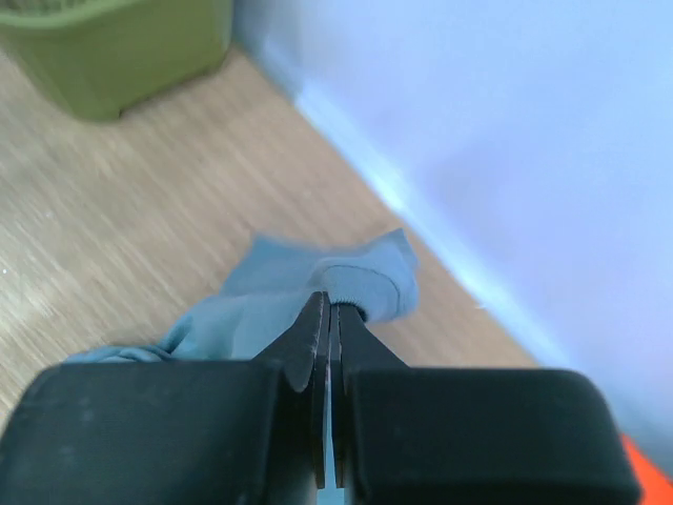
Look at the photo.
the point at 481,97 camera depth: 38.7 cm
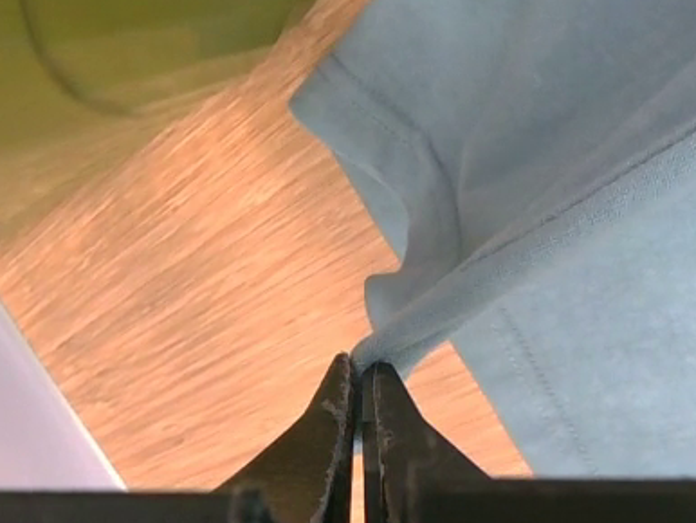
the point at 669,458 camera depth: 22.9 cm
